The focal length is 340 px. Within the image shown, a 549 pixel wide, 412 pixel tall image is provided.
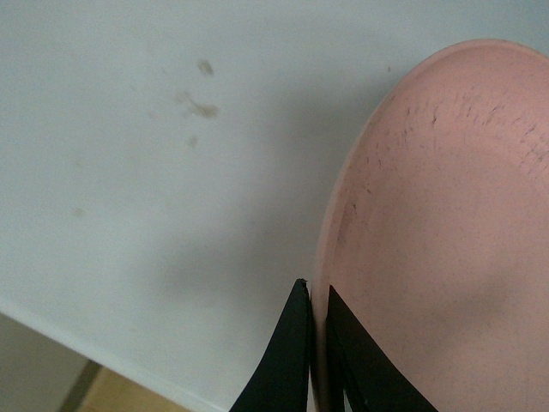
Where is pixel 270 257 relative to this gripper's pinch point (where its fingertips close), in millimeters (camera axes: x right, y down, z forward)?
(-11, 5, 92)

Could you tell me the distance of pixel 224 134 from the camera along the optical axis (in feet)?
0.69

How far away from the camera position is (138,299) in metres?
0.18

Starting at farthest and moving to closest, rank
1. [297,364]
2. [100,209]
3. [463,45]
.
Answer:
[100,209] → [463,45] → [297,364]

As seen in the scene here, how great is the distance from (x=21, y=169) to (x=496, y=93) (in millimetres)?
254

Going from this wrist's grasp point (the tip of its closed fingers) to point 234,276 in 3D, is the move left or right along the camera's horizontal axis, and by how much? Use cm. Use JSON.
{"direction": "left", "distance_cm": 3.1}

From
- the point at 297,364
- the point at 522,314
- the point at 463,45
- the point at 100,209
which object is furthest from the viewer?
the point at 100,209

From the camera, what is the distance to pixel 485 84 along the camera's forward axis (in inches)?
5.99

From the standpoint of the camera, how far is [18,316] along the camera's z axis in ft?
0.58

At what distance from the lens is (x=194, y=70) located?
0.22 meters

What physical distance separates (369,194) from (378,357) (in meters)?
0.07

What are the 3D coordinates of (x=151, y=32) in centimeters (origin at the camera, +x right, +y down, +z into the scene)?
(-8.2, -12.0, 22.7)

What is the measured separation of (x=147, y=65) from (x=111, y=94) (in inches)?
1.18

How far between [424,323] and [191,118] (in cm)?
16.9

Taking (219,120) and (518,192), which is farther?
(219,120)

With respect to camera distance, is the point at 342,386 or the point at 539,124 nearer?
the point at 342,386

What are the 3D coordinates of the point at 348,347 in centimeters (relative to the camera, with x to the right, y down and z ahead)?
(1.6, 2.9, 7.3)

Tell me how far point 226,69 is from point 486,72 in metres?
0.15

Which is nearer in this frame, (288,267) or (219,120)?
(288,267)

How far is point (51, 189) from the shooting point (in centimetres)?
19.5

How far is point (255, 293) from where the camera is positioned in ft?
0.62

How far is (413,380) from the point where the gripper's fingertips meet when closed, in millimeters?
67

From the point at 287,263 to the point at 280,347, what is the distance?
0.397 feet

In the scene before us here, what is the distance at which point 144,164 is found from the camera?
7.98 inches

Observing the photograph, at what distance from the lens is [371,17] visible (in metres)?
0.24

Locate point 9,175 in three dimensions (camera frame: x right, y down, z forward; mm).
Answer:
(-153, -21, 196)

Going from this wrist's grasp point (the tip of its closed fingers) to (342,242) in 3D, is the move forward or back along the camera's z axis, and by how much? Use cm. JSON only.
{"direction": "forward", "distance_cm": 1.9}
